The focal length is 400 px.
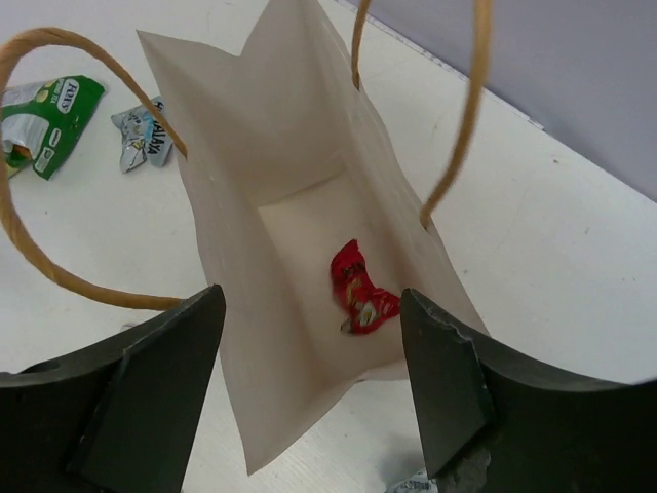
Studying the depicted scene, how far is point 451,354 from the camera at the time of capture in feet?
0.299

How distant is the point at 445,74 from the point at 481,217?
0.176 metres

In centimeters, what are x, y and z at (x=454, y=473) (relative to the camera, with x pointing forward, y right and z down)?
(8.9, 2.8, 5.0)

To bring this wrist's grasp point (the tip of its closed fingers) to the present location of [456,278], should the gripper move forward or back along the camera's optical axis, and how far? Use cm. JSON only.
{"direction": "forward", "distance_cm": 2.5}

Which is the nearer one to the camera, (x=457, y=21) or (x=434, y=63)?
(x=457, y=21)

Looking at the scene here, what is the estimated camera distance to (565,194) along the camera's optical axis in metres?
0.424

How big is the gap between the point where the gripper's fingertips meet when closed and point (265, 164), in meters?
0.227

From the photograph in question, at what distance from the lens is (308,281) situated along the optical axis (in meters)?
0.423

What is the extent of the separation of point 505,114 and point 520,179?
0.078 m

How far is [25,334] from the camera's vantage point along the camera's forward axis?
0.460 metres

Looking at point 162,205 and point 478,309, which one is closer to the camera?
point 478,309

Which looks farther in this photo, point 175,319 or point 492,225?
point 492,225

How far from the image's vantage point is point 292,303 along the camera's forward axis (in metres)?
0.413

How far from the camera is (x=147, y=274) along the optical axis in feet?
1.500

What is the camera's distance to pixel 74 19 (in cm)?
54.6

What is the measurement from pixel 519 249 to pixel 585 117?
0.470 ft

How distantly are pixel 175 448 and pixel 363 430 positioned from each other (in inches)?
12.91

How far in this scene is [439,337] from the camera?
0.100 metres

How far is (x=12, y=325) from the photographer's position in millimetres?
464

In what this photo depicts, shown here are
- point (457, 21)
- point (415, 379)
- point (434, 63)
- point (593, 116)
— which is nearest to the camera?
point (415, 379)

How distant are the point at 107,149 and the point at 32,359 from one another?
0.860ft

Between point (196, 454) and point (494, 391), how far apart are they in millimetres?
422

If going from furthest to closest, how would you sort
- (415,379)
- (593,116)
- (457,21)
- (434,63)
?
1. (434,63)
2. (457,21)
3. (593,116)
4. (415,379)

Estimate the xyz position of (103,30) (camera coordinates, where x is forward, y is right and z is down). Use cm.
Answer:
(53.6, -30.5, -30.0)

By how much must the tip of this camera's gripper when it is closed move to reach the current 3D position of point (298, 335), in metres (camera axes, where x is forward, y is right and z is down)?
(0.232, -0.023, 0.062)

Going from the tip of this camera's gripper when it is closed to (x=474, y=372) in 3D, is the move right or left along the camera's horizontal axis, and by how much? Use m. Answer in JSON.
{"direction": "right", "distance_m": 0.034}

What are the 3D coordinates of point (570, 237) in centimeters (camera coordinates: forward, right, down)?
(41.3, 25.0, -1.5)
